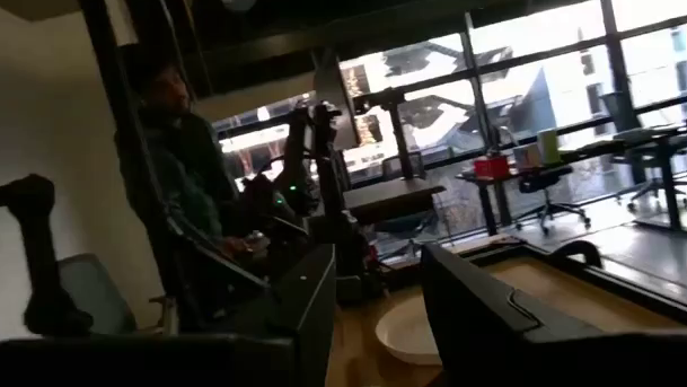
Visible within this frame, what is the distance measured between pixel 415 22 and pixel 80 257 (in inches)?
127.32

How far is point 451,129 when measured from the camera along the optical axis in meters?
3.531

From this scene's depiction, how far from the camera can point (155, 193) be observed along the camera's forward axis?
72.3 cm

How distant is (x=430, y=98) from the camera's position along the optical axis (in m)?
3.516

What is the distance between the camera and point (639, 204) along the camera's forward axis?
3.281 metres

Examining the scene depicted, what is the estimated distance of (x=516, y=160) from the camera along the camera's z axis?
2554mm

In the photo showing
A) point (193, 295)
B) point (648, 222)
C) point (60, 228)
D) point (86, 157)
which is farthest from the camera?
point (648, 222)

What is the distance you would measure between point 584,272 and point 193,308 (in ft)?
2.417

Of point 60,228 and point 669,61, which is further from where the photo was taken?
point 669,61

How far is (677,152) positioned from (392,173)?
2.170m

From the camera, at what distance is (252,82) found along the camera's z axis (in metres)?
3.357

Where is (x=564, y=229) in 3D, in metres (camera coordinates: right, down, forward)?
(1.992, 0.325, 3.237)

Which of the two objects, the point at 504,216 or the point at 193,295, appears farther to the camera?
the point at 504,216

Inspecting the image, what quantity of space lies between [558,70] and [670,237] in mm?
1804

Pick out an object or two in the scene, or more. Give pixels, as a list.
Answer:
- person [181, 160]

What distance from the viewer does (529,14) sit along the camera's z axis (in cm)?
351.6

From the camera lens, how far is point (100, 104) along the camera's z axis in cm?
252.9

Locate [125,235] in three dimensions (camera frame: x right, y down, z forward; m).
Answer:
(-1.446, 0.278, 2.427)
